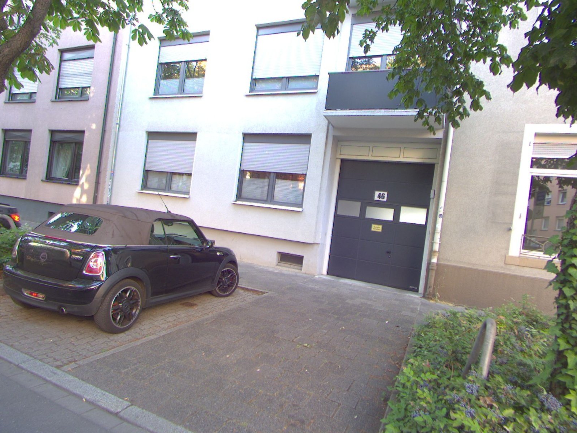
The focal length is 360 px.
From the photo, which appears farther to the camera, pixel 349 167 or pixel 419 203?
pixel 349 167

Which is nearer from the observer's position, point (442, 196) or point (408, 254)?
point (442, 196)

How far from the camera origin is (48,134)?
13782mm

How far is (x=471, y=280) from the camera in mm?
7615

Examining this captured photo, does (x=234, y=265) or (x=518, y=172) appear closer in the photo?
(x=234, y=265)

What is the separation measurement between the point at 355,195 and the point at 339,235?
1.10 m

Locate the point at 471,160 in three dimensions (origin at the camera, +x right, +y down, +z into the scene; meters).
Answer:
(3.97, -1.16, 7.81)

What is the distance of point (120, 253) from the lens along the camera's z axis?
411 centimetres

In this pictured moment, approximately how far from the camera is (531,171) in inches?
294

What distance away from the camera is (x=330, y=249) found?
957 cm

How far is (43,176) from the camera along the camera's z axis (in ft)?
45.0

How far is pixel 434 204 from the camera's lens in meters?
8.56

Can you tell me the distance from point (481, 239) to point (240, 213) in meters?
5.98

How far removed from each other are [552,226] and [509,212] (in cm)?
84

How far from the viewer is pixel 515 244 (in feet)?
24.3

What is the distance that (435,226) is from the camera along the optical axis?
26.3 feet

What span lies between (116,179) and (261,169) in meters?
5.49

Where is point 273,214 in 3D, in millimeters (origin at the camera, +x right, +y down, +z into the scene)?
(-414, -41, 9583)

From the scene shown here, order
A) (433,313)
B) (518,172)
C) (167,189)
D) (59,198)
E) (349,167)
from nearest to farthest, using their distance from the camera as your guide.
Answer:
(433,313)
(518,172)
(349,167)
(167,189)
(59,198)

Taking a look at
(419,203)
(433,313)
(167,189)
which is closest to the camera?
(433,313)

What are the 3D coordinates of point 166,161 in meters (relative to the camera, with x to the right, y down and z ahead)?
(-3.92, -1.69, 11.37)

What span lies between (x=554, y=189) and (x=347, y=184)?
31.0 feet

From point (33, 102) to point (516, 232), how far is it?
16.9m
